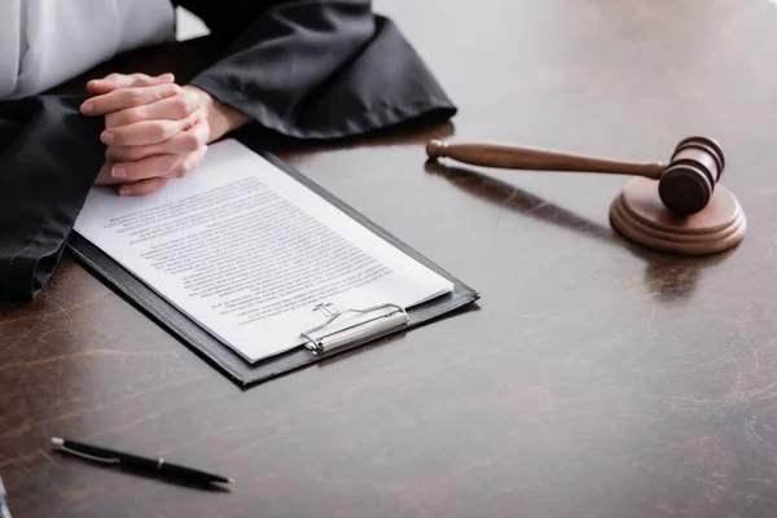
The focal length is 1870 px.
I want to know how far the silver pen clip near column 83, row 455 is from the camera. Use feet.
=> 4.6 feet
What's the physical length of the metal clip of clipboard near column 355, row 329, in feet?
=> 0.3 feet
What is the maximum extent of the white document, in feet?
=> 1.1 feet
Identify the larger of the black pen near column 137, row 462 and the silver pen clip near column 83, row 455.
=> The black pen
